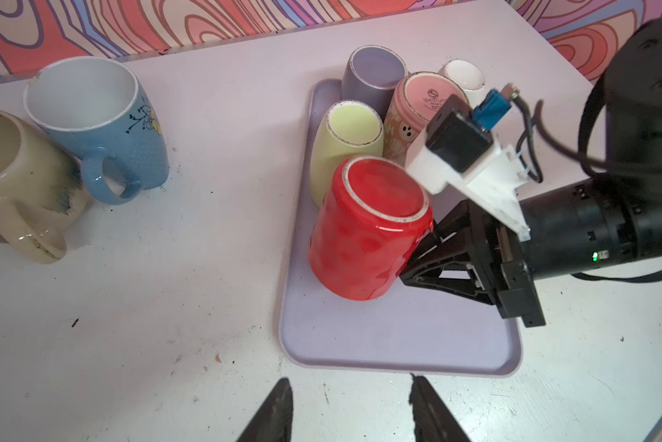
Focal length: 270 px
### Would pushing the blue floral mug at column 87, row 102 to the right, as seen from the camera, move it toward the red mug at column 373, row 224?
Yes

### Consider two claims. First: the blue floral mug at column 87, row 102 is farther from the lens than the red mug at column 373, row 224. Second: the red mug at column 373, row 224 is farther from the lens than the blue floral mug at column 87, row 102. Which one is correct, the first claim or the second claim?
The first claim

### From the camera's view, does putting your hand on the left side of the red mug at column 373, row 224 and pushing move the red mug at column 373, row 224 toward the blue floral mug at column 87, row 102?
No

